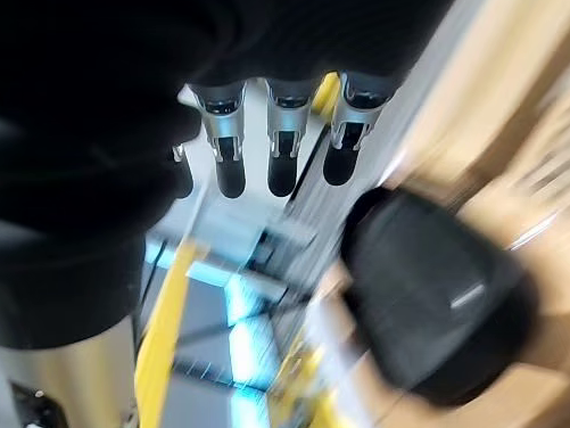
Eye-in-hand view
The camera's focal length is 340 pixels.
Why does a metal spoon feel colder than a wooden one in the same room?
Metal conducts heat away from your skin faster than wood does, so it feels colder even at the same temperature.
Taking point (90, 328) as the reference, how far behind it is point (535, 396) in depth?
10.4 cm
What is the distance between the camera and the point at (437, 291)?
22.4 cm
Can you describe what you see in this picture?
I see a blurry, tilted view with dark robotic fingers at the top, a rounded black object on the right, tan surfaces, and some yellow parts near a bright bluish-white area.
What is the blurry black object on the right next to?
Tan, box-like surfaces.
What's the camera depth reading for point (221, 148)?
13.5 cm
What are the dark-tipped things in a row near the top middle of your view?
They are the fingers of a robotic hand, with silver metal parts and black tips.
